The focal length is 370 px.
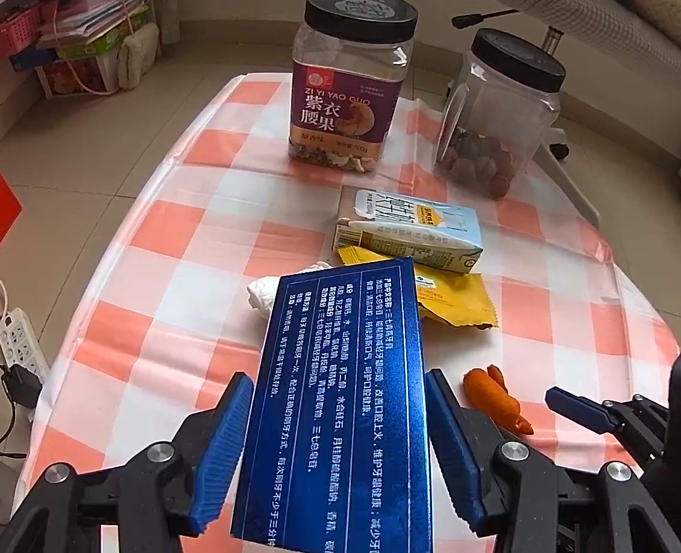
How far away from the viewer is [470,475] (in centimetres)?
6.9

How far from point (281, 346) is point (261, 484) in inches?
1.96

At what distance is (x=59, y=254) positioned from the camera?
571 mm

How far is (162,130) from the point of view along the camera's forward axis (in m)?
0.779

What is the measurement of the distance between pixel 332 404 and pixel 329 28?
0.262 m

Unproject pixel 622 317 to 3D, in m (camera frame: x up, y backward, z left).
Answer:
(-0.039, -0.303, -0.294)

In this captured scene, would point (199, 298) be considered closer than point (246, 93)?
Yes

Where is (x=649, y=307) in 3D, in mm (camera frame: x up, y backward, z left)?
(-33, -324, -365)

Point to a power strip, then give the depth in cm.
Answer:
(20, 341), 43.9 cm

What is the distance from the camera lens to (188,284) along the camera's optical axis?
280 millimetres

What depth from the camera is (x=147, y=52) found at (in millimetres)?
859

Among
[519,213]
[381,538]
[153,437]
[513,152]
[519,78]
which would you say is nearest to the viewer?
[381,538]

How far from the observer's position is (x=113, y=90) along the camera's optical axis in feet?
2.809

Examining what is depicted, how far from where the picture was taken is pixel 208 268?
29.0 centimetres

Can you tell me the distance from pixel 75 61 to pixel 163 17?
0.307m

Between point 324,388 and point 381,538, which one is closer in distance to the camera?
point 381,538

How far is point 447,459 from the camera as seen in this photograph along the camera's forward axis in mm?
85

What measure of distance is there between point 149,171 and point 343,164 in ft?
1.800

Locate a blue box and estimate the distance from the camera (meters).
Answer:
(342, 408), 0.101 meters
